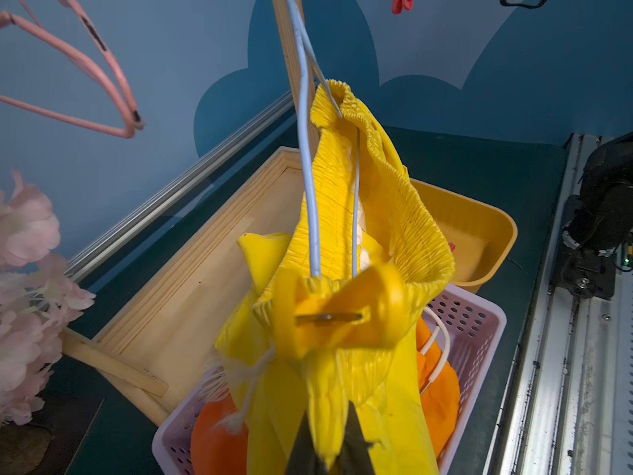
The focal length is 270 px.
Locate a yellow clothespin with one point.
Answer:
(338, 316)

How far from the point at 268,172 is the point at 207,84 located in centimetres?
22.7

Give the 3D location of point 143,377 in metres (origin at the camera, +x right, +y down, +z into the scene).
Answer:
(-0.224, 0.170, 0.340)

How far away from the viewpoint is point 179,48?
1.888 ft

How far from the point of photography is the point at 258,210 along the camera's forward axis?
0.595m

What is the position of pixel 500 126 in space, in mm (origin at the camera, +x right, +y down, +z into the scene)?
(443, -247, 643)

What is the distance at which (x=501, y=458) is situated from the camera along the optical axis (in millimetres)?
270

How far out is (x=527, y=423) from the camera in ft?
0.938

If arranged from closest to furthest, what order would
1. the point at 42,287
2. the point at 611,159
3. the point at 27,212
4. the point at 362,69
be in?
the point at 27,212, the point at 42,287, the point at 611,159, the point at 362,69

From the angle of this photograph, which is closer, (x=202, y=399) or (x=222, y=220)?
(x=202, y=399)

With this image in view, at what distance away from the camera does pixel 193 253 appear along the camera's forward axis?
1.691ft

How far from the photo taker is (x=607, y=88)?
50.5 centimetres

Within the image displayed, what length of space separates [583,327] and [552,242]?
5.41 inches

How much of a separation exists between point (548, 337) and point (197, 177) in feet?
2.326

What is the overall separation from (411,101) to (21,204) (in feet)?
2.559

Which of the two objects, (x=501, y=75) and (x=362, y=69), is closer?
(x=501, y=75)

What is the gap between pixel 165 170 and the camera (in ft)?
2.017

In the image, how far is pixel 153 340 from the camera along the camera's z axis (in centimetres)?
43.0
